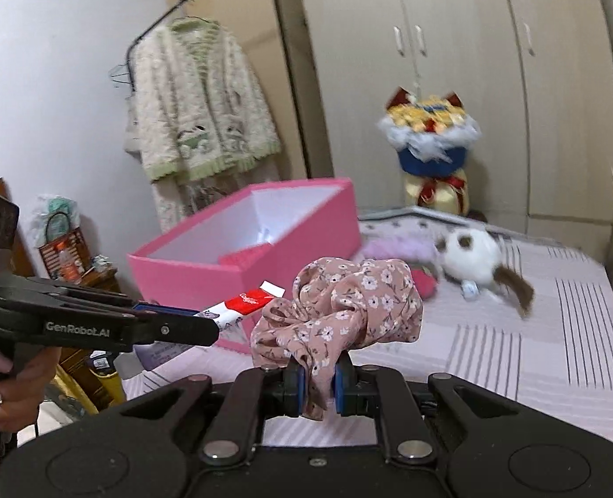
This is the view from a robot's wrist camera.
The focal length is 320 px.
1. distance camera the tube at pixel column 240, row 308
0.229 meters.
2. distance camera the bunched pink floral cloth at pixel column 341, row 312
0.131 meters.
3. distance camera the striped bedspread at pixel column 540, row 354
0.253 meters.
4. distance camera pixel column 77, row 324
0.122 meters.
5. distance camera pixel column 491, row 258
0.335 meters.
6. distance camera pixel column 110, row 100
1.323 meters.
